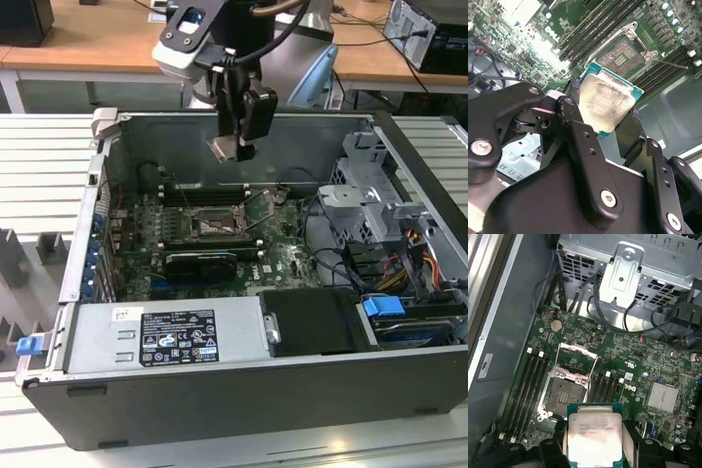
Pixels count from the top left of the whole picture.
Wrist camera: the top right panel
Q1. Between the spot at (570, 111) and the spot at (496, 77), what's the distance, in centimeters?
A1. 25.6 centimeters

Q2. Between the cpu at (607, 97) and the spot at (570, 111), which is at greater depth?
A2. The cpu at (607, 97)

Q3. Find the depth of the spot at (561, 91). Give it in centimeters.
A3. 34.3 centimeters

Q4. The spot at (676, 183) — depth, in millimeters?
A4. 104 millimeters

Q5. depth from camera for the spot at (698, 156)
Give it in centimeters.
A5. 21.5 centimeters

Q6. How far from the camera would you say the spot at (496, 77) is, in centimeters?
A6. 31.3 centimeters

